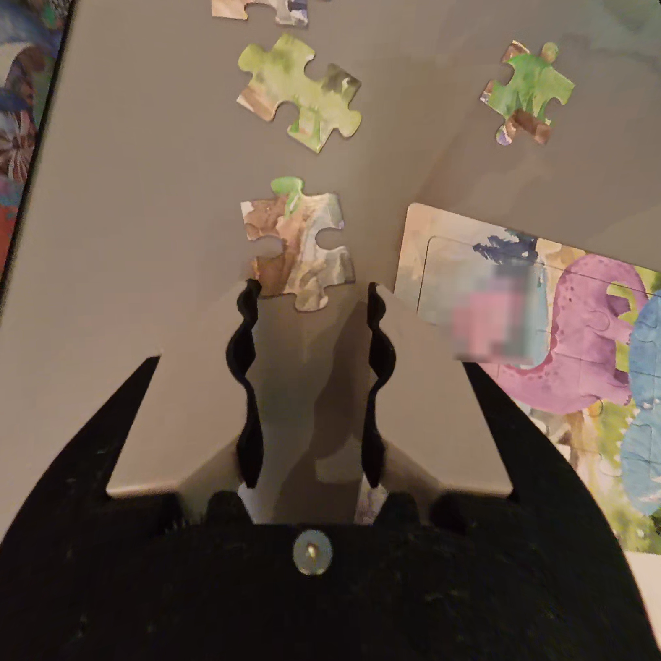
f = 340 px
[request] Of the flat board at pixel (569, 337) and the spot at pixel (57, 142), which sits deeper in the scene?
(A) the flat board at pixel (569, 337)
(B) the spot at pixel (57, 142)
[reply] (A) the flat board at pixel (569, 337)
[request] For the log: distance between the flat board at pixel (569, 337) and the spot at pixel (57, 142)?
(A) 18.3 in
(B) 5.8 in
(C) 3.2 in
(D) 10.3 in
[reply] (D) 10.3 in
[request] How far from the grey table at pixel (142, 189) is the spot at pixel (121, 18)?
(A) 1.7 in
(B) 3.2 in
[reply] (B) 3.2 in
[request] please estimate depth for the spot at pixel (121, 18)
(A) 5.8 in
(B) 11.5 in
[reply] (A) 5.8 in
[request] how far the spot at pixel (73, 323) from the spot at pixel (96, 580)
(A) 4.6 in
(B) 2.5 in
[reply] (A) 4.6 in
